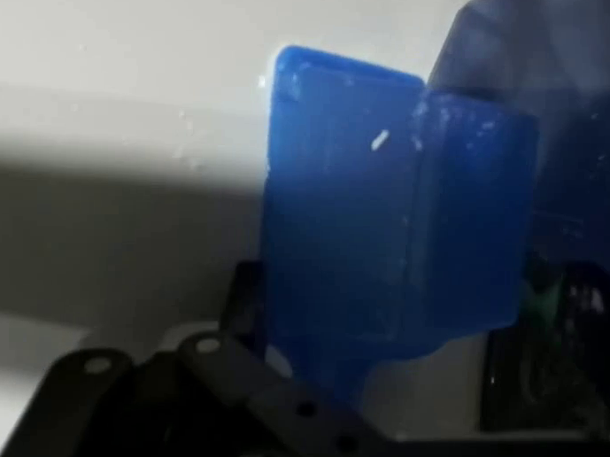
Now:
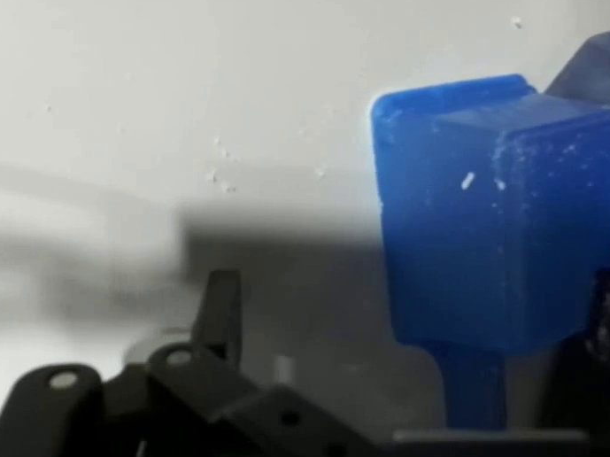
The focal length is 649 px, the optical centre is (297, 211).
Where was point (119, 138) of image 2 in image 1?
[80, 131]
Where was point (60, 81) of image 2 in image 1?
[5, 68]
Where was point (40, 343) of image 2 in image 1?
[12, 381]
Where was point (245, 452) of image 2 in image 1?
on the gripper
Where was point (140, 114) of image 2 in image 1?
[100, 101]
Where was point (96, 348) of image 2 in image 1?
hidden
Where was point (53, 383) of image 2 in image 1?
on the gripper
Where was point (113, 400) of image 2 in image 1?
on the gripper
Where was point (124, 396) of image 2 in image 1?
on the gripper
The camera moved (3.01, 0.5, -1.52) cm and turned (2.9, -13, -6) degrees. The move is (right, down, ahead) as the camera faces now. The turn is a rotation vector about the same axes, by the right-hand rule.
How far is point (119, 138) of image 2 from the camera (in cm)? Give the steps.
Same point in image 1: (80, 131)
Lens distortion: small
Without the rotation = (80, 131) rotated by (-2.9, 13, 6) degrees = (242, 154)
Disparity in x = 242 - 119 = 123 px
Pixels from centre = 242 - 297 = -55 px
Depth = (focal length · move right - pixels from centre · move ahead) / disparity = (649 · 3.01 - (-55) · (-1.52)) / 123 = (1953.49 - 83.6) / 123 = 1869.89 / 123 = 15.2 cm
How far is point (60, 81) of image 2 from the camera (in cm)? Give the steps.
Same point in image 1: (5, 68)
Lens distortion: small
Without the rotation = (5, 68) rotated by (-2.9, 13, 6) degrees = (183, 91)
Disparity in x = 183 - 60 = 123 px
Pixels from centre = 183 - 297 = -114 px
Depth = (focal length · move right - pixels from centre · move ahead) / disparity = (649 · 3.01 - (-114) · (-1.52)) / 123 = (1953.49 - 173.28) / 123 = 1780.21 / 123 = 14.5 cm
